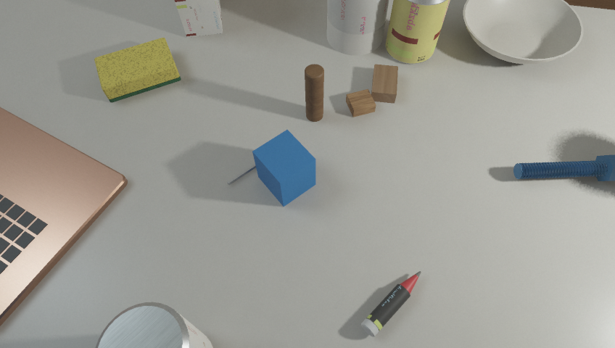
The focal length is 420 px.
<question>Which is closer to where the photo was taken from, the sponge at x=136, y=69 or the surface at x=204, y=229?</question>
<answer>The surface at x=204, y=229</answer>
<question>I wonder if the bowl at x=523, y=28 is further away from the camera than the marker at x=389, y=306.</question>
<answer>Yes</answer>
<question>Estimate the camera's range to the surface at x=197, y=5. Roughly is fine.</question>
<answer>Around 62 cm</answer>
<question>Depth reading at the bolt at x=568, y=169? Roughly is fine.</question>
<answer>Around 50 cm</answer>
